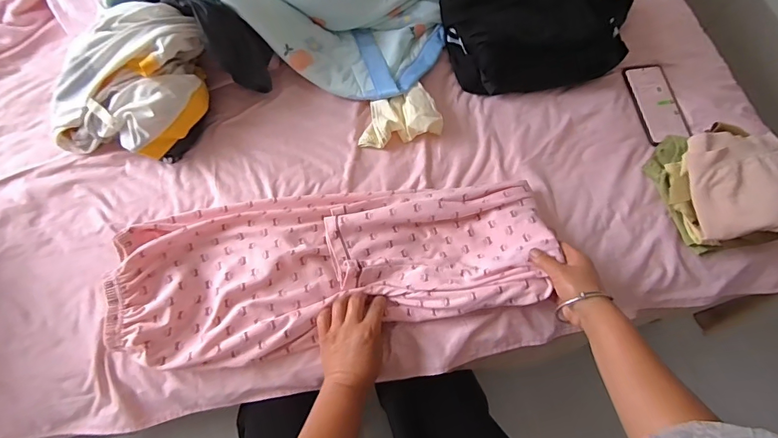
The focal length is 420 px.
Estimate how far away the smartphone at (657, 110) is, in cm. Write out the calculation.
Opposite edges: (629, 67), (661, 141)
Actual size across the line of sight ~ 15.0 cm
Apparent size = sqrt((661 - 629)**2 + (141 - 67)**2) = 81 px
Distance = focal length * actual size / apparent size = 420 * 15.0 / 81 = 77.8 cm
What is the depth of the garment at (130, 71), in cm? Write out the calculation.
Opposite edges: (155, 2), (155, 159)
Actual size across the line of sight ~ 23.7 cm
Apparent size = 159 - 2 = 157 px
Distance = focal length * actual size / apparent size = 420 * 23.7 / 157 = 63.4 cm
